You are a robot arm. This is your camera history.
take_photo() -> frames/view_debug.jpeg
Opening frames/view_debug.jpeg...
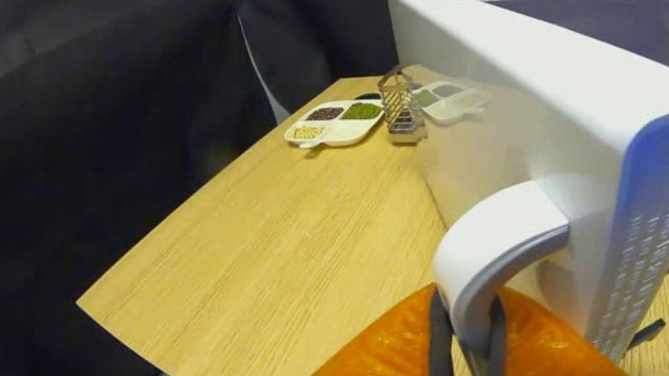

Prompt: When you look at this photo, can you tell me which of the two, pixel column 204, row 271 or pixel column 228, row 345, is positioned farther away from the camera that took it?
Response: pixel column 204, row 271

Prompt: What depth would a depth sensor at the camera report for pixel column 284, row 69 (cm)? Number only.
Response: 110.0

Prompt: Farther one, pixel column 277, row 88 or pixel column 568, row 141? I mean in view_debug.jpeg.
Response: pixel column 277, row 88

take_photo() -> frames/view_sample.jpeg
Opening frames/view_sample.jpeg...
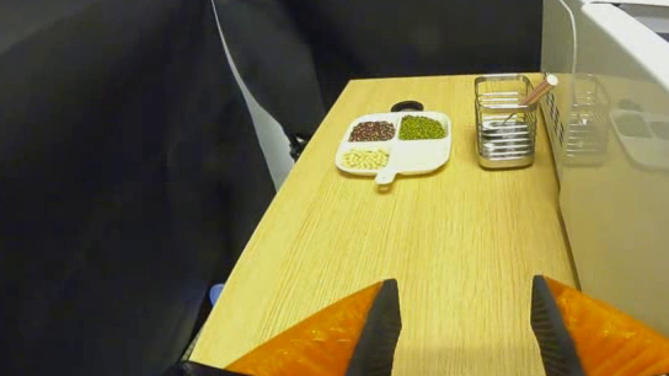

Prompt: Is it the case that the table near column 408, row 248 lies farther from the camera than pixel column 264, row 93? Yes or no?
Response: no

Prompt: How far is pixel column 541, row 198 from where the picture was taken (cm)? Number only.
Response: 40.8

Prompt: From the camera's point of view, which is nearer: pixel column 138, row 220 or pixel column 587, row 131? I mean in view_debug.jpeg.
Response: pixel column 587, row 131

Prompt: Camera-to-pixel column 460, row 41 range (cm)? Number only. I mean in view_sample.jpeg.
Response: 73.5

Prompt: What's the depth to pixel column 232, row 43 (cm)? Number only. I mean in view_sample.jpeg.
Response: 87.7

